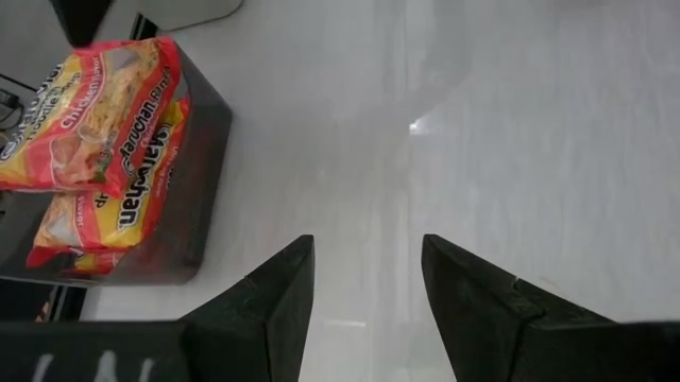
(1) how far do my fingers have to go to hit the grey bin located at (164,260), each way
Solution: Move 5.7 inches left, 3.1 inches down and 4.9 inches forward.
